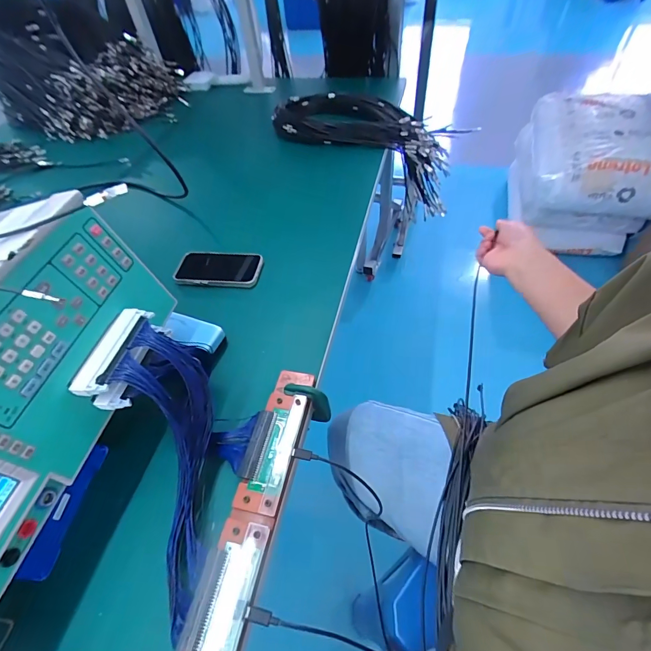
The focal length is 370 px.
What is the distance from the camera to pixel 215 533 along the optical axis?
1.288 ft

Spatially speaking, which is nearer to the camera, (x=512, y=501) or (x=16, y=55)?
(x=512, y=501)

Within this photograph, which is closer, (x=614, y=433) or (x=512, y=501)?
(x=614, y=433)

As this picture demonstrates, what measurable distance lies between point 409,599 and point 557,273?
52.5 centimetres

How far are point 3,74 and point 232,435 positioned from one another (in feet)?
3.798

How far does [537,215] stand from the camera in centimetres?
148.1

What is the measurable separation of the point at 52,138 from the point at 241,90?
54.0 centimetres

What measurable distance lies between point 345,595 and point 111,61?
4.956 ft

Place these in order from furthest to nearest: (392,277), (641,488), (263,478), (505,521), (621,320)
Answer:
(392,277), (263,478), (621,320), (505,521), (641,488)

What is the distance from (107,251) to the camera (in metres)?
0.401

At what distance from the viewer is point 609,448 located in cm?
20.6

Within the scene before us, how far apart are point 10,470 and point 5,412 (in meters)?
0.049

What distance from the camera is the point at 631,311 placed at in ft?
0.971

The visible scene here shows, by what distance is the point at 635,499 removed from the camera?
7.30 inches

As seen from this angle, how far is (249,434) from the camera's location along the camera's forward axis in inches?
17.39

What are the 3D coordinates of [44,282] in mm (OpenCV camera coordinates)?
(-260, -40, 340)

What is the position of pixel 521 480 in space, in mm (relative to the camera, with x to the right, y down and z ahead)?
(131, 104, 246)

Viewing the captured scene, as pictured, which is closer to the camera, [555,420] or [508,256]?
[555,420]

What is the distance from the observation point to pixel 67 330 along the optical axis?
35.7 centimetres

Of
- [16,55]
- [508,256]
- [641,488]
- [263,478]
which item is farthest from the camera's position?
[16,55]

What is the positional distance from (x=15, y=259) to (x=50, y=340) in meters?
0.084

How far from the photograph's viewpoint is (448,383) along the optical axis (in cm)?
211.6

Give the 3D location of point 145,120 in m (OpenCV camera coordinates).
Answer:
(-0.501, -0.569, 1.019)
